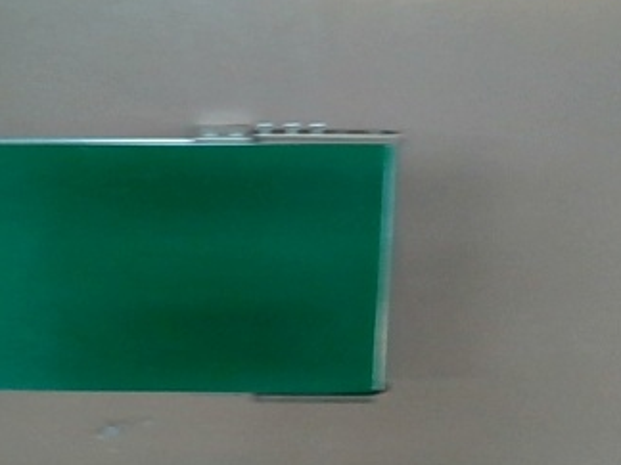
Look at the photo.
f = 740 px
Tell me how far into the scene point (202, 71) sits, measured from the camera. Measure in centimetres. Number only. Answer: 46.0
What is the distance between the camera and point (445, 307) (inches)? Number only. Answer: 20.2
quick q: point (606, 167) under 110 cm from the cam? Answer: yes
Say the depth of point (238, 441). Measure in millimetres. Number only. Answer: 529
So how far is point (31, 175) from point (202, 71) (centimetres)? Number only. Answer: 12.6
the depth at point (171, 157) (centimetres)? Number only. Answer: 40.3
